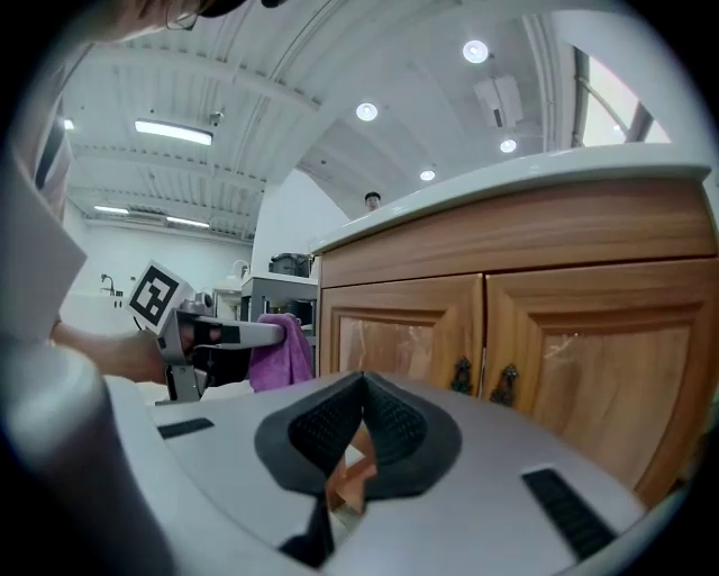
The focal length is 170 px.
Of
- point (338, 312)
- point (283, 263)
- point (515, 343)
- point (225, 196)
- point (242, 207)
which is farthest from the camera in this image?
point (242, 207)

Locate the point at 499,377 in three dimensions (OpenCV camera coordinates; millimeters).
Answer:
(123, 80, 118)

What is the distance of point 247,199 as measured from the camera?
10.747 feet

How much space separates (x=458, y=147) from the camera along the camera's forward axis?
4384mm

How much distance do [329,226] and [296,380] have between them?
4.654 m

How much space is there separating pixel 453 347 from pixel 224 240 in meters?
6.403

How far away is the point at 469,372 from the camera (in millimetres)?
138

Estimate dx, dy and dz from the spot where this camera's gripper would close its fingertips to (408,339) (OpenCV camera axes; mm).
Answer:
(63, 9, 92)

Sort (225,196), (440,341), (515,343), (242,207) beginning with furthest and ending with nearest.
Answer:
(242,207), (225,196), (440,341), (515,343)

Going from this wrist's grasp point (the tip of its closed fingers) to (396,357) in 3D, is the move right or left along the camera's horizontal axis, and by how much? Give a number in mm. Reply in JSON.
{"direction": "right", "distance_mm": 50}

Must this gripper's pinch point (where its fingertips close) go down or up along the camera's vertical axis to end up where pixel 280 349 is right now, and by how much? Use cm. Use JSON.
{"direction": "down", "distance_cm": 2.5}

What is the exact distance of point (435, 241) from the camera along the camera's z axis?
6.91 inches

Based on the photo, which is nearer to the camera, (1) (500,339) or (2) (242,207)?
(1) (500,339)

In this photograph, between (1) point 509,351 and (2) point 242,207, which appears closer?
(1) point 509,351

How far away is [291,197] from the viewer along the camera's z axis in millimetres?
3527

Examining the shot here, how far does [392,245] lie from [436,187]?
88 mm

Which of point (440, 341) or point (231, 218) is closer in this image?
point (440, 341)

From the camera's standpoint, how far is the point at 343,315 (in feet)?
0.943

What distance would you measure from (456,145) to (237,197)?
22.353 feet

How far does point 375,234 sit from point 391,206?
47 millimetres

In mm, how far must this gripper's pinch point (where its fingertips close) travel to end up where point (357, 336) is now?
157

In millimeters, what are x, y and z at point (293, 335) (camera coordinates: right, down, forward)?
(-93, 64, 214)

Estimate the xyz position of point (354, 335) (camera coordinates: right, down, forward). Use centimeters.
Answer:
(-1.4, 7.6, 26.7)

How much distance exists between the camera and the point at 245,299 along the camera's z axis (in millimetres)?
1199

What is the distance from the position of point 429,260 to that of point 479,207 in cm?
7.6

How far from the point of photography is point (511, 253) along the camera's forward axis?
121mm

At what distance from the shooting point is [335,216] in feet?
15.106
